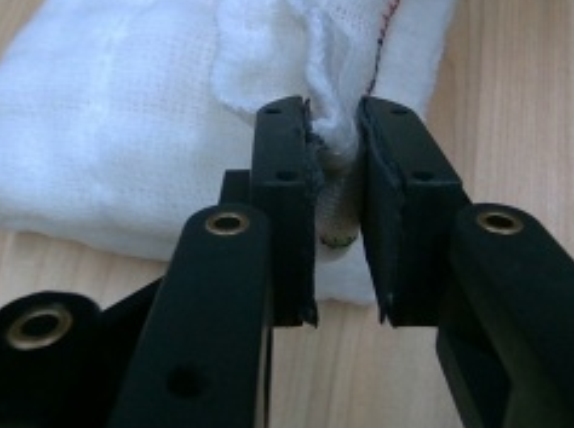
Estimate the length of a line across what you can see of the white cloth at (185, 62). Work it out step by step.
True span: about 12.7 cm
Edges: (1, 62), (437, 62)
Apparent span = 437 - 1 = 436 px
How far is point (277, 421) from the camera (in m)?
0.128
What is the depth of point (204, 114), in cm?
11.3
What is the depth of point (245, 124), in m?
0.111
